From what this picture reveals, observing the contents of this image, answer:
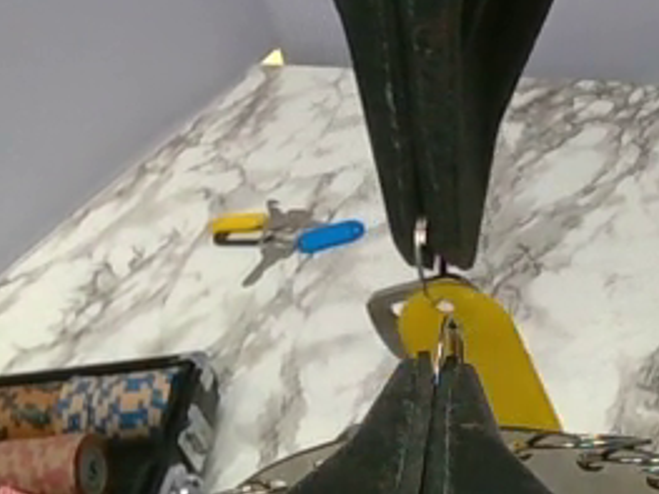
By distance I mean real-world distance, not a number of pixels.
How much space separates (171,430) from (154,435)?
18 millimetres

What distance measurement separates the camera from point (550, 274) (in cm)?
60.4

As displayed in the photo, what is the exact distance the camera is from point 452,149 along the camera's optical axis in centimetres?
15.8

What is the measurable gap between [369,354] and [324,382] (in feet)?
0.10

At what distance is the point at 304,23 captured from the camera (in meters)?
0.99

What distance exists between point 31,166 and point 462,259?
0.69 meters

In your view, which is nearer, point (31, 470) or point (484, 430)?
point (484, 430)

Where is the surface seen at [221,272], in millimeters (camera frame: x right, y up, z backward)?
(-73, -18, -705)

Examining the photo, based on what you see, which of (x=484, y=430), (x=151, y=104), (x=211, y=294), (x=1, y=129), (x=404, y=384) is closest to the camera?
(x=484, y=430)

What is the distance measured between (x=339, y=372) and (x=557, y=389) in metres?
0.13

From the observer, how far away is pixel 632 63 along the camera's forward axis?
81.5 cm

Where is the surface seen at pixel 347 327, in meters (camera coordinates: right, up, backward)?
(0.012, -0.050, -0.615)

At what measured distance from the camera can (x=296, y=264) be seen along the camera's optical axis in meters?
0.69

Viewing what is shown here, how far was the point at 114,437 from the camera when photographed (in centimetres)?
54.3

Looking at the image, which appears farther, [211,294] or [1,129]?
[1,129]

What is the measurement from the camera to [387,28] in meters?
0.15

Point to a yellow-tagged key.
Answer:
(499, 357)

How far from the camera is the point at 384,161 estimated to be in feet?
0.54
